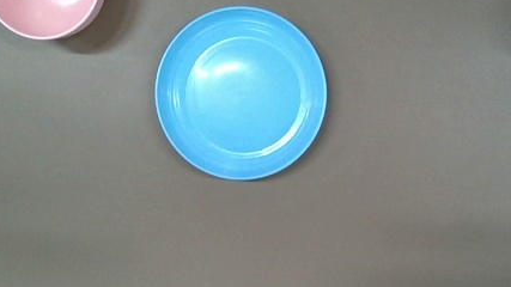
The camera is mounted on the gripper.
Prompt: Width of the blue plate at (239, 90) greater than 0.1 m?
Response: yes

